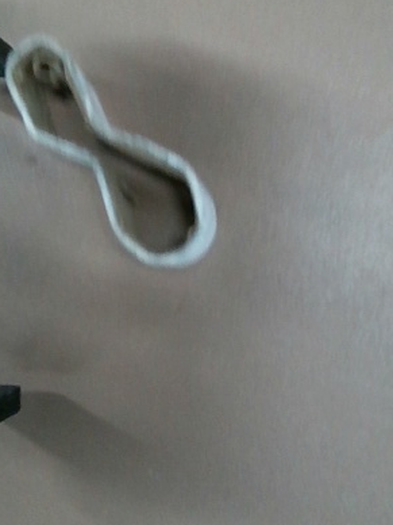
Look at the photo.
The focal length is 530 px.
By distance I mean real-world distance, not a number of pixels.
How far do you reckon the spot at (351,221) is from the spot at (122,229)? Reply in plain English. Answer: Roughly 2.5 inches.
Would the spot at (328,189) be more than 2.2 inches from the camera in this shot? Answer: Yes.
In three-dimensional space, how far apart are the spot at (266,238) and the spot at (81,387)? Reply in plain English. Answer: Straight line: 2.6 inches.
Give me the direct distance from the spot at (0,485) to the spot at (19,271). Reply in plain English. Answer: Somewhere around 2.5 inches.
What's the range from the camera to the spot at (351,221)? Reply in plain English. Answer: Roughly 5.4 inches.
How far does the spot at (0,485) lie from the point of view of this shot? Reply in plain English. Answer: Looks like 6.0 inches.
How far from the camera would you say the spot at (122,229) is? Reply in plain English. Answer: Somewhere near 5.8 inches.
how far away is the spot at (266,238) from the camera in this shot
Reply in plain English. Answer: Maybe 5.6 inches.
